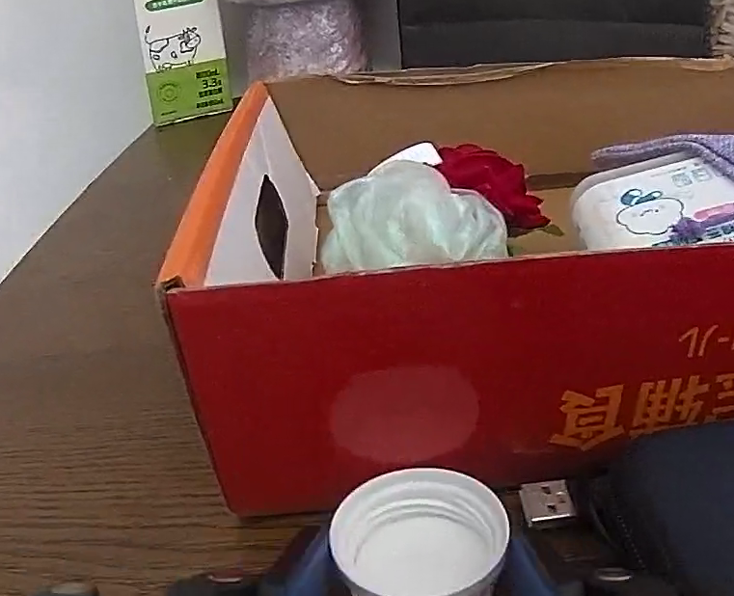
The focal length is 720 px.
How far off is the table at pixel (43, 397) from whoever took this picture, in mm?
approximately 255 millimeters
The red box at pixel (622, 339) — depth, in mm?
approximately 160 millimeters
What's the camera depth reading for the spot at (406, 347), in mm?
approximately 158 millimeters
How far away from the viewer does the white cap at pixel (421, 563) sit, in mm?
approximately 147 millimeters
